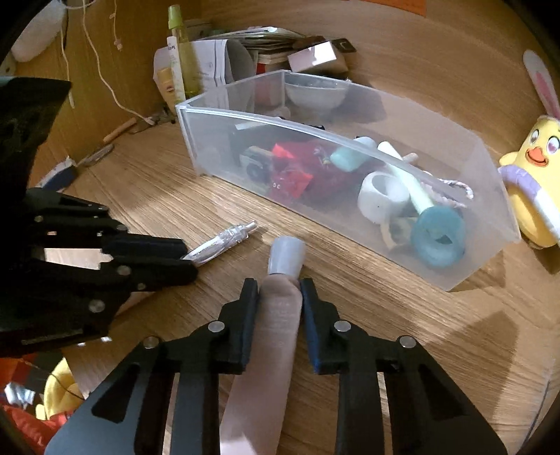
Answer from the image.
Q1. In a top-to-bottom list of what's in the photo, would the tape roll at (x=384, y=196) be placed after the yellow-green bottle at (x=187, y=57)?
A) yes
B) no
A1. A)

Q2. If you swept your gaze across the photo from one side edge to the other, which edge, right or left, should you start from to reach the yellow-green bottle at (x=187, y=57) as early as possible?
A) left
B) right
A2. A)

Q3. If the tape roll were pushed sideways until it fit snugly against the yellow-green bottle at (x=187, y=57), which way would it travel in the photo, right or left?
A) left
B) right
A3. A)

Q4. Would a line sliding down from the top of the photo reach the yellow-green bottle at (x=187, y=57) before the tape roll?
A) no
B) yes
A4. B)

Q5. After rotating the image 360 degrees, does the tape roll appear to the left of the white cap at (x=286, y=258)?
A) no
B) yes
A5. A)

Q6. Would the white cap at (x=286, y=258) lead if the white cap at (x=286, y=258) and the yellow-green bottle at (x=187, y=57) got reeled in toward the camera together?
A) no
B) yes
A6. B)

